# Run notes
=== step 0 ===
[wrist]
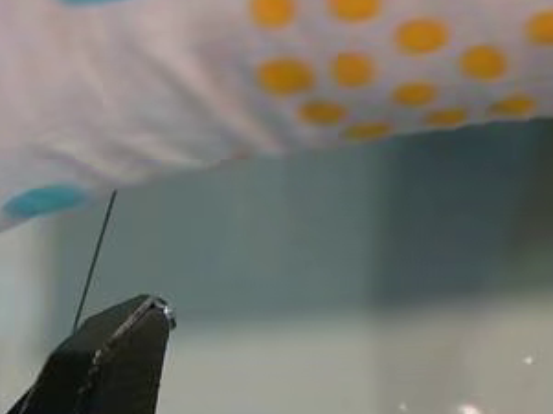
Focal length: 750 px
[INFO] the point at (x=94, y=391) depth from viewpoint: 8.5 cm.
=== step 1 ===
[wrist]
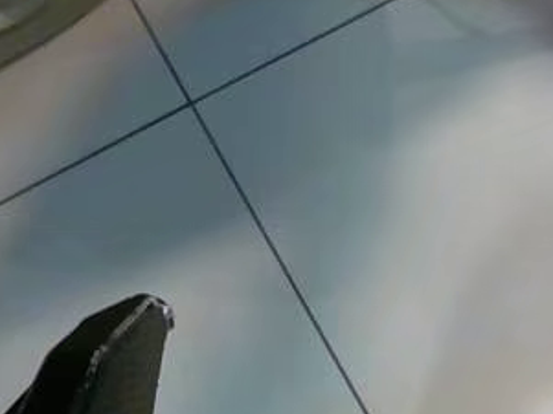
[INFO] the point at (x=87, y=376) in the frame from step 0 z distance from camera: 8.5 cm.
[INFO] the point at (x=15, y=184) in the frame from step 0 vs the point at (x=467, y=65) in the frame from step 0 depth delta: 5.5 cm.
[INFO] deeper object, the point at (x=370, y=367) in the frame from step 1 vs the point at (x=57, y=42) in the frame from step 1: The point at (x=57, y=42) in the frame from step 1.
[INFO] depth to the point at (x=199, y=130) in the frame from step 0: 30.6 cm.
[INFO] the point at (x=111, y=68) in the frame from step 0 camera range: 29.2 cm.
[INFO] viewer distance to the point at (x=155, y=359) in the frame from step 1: 11.2 cm.
